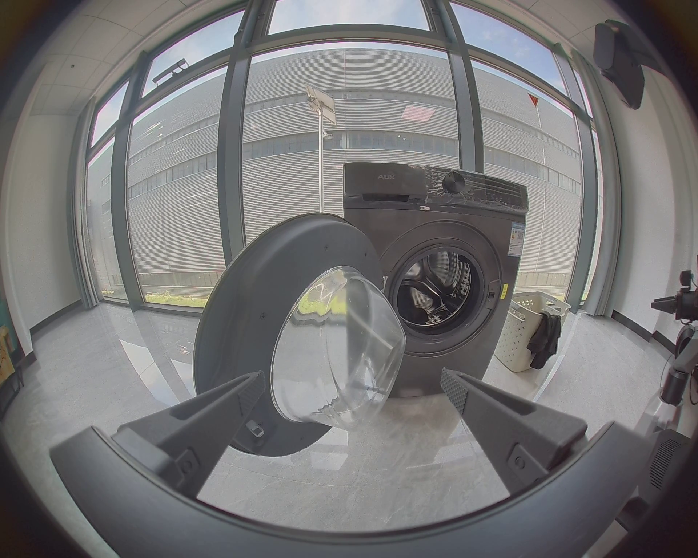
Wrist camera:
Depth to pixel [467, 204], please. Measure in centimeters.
45 cm.
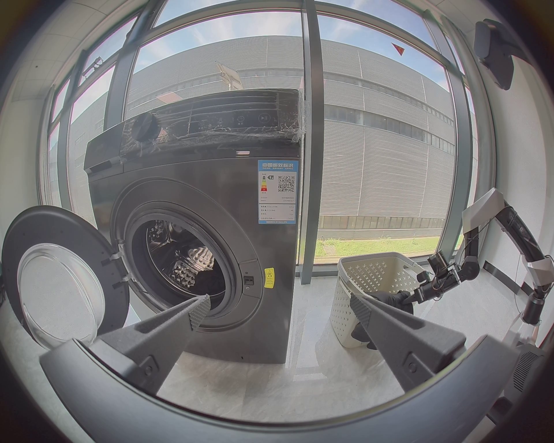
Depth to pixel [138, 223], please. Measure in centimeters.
28 cm.
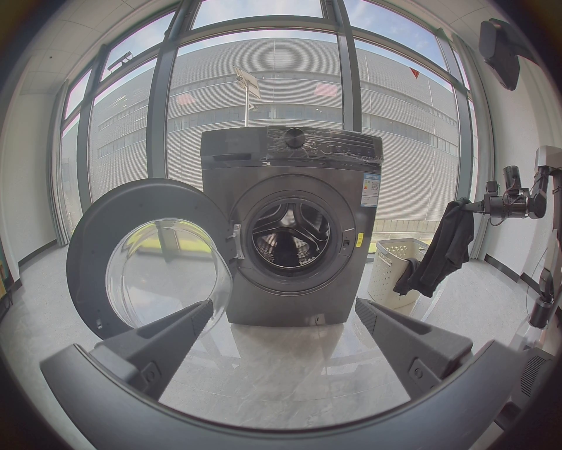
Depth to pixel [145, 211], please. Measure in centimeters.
24 cm.
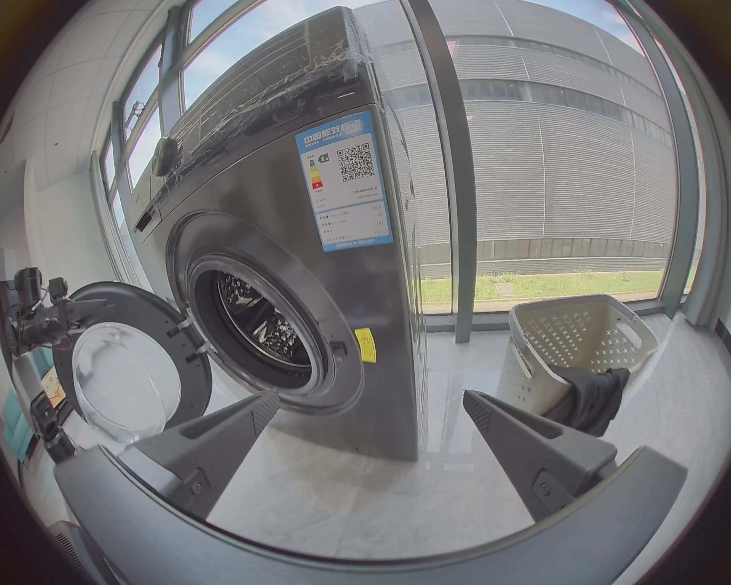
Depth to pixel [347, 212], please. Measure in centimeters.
16 cm.
